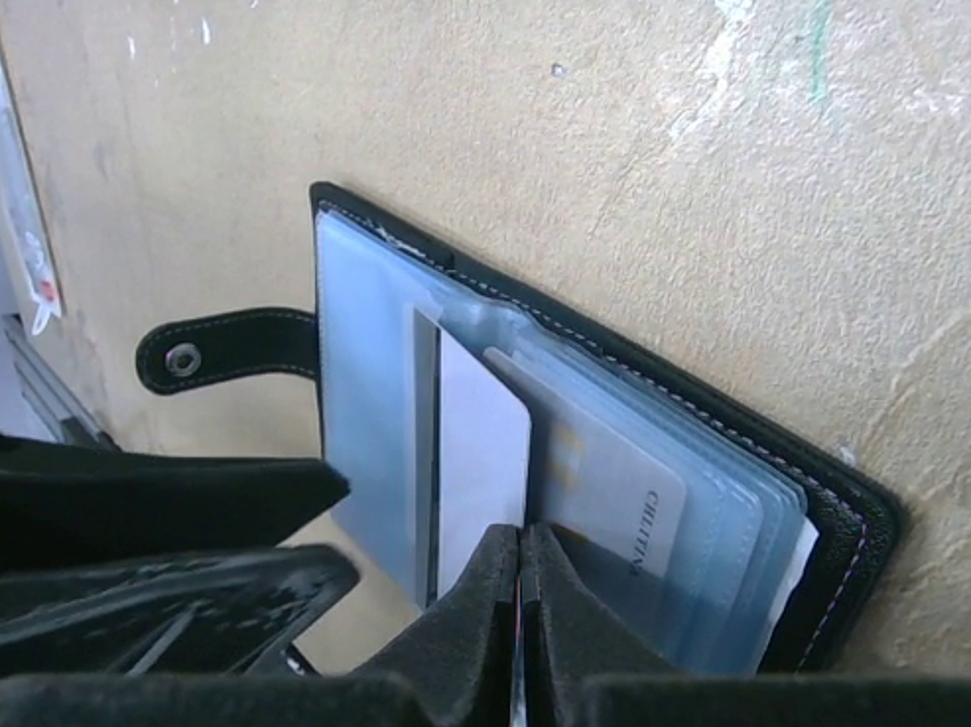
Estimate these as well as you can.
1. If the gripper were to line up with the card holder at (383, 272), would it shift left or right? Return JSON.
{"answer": "left"}
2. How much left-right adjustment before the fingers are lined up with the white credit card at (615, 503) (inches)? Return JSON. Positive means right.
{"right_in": 0.7}
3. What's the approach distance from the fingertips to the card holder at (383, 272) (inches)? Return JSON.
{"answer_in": 2.4}
